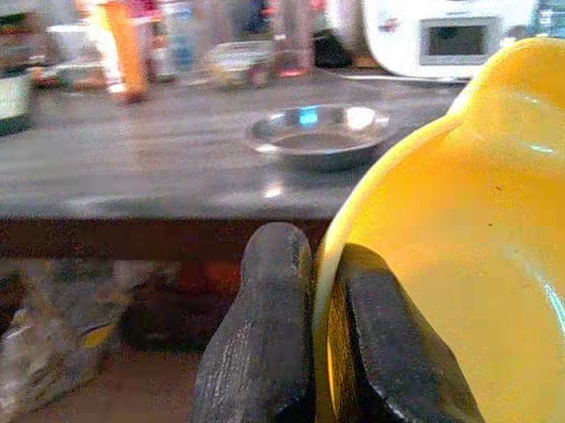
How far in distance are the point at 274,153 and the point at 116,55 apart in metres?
0.403

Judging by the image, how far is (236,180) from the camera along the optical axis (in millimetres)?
424

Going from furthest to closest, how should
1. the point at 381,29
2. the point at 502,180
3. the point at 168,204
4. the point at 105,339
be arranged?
the point at 105,339, the point at 381,29, the point at 168,204, the point at 502,180

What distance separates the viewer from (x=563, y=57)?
0.105m

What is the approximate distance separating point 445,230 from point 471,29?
659 millimetres

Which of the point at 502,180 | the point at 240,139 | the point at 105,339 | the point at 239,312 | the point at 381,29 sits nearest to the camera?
the point at 239,312

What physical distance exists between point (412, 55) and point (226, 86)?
309 millimetres

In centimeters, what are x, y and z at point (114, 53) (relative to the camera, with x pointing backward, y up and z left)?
(-67.6, 24.4, 26.0)

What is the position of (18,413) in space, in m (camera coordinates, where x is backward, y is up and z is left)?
(-0.992, -0.472, 0.614)

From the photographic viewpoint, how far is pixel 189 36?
0.799 metres

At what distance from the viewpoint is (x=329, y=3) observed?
86.3 centimetres

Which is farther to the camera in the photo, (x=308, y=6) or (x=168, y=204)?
(x=308, y=6)

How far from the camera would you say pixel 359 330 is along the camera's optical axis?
0.216 feet

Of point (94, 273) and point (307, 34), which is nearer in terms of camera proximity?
point (307, 34)

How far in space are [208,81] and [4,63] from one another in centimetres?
46.7

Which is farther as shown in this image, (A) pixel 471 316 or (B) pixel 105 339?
(B) pixel 105 339

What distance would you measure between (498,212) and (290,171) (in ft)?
0.985

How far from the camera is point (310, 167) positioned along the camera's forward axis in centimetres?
42.1

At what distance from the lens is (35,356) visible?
3.283 feet

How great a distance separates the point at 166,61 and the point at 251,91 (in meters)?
0.200

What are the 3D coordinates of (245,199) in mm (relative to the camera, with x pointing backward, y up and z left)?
(-389, 11, 33)

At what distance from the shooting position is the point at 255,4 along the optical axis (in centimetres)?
89.4

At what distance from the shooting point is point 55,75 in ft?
2.735
